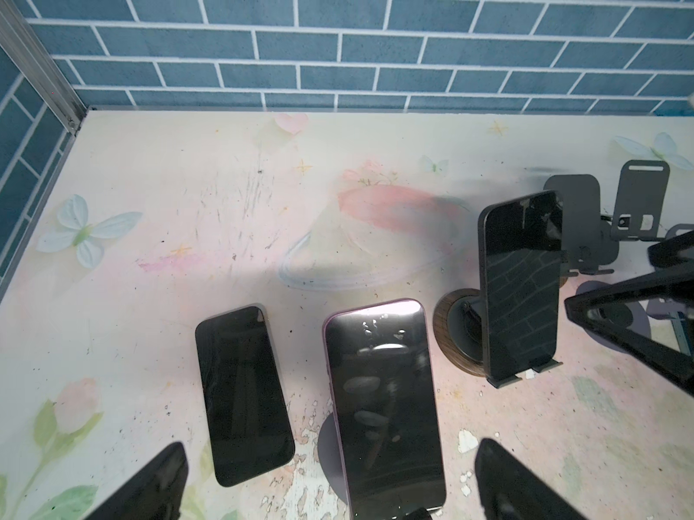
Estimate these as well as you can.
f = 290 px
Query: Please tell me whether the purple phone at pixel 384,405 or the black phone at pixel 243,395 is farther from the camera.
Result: black phone
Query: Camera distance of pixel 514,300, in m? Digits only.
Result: 0.253
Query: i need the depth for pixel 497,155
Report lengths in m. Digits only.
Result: 0.482
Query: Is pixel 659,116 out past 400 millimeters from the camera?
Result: yep
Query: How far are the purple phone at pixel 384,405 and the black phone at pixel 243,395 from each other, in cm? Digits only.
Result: 15.0
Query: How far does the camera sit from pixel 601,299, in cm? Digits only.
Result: 15.4
